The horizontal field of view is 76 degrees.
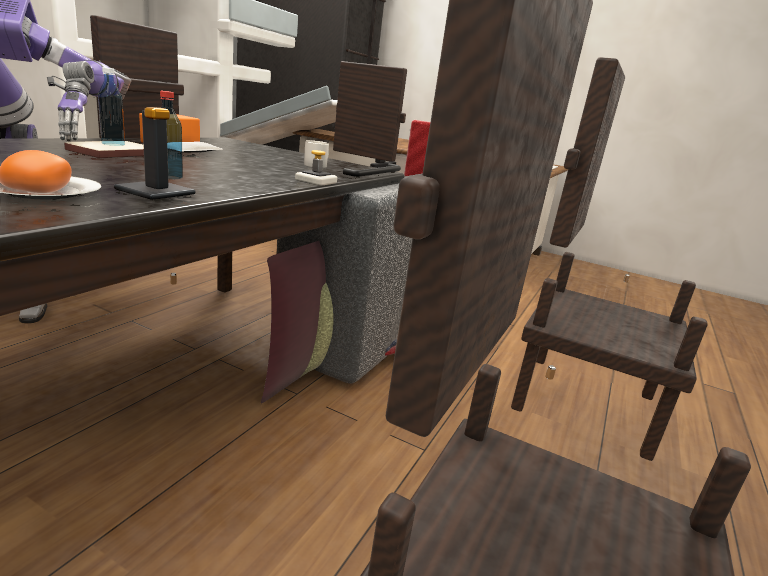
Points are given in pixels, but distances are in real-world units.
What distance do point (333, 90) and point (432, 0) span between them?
114.9 cm

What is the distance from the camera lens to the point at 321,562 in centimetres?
118.3

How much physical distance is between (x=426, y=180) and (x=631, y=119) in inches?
156.89

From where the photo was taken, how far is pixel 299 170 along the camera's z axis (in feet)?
5.743

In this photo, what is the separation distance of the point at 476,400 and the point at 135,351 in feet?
5.238

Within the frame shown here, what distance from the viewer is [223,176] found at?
1.462 metres

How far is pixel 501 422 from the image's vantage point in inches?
71.53

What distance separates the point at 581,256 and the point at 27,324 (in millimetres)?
3814

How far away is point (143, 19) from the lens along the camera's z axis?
11.841 feet

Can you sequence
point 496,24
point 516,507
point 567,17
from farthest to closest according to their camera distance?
1. point 516,507
2. point 567,17
3. point 496,24

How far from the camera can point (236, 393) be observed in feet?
5.823

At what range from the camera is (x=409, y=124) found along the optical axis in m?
4.534

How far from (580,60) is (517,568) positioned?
157.99 inches

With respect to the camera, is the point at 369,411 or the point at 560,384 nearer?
the point at 369,411

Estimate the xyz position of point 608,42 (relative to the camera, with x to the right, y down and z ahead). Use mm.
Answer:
(1674, -1831, 3654)

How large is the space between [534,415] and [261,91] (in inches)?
149.04

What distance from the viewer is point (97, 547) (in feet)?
3.758

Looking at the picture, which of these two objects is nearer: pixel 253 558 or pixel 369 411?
pixel 253 558

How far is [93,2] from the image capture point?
3.275 m

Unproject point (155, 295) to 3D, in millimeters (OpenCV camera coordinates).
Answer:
(-1143, 38, 2451)

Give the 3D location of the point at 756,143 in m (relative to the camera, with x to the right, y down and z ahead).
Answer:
(2.594, -1.006, 3.412)

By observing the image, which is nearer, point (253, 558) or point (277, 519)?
point (253, 558)

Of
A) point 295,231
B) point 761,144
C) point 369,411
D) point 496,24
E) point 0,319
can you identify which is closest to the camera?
point 496,24
